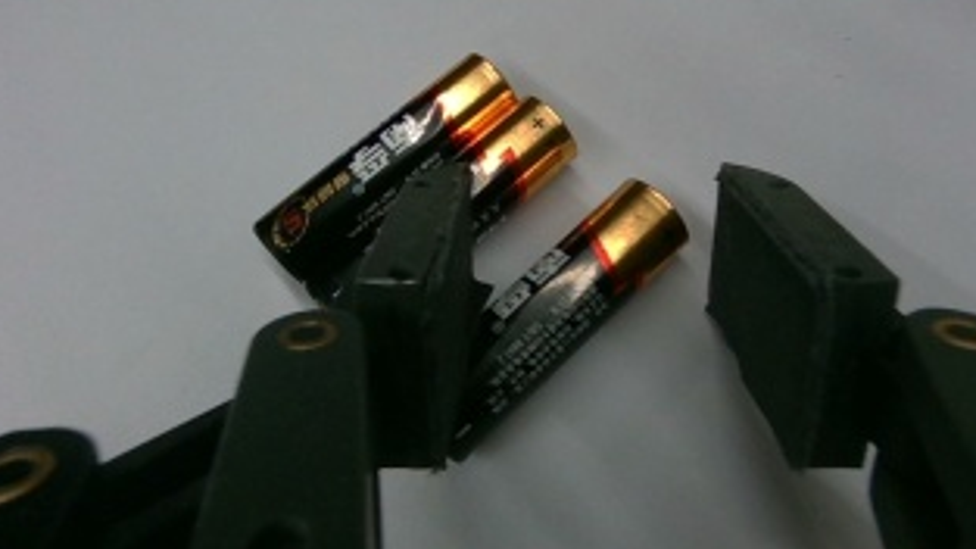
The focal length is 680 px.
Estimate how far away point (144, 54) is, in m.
0.148
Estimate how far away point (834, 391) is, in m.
0.070
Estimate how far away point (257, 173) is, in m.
0.130
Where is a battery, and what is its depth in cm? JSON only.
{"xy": [556, 307], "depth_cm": 10.5}
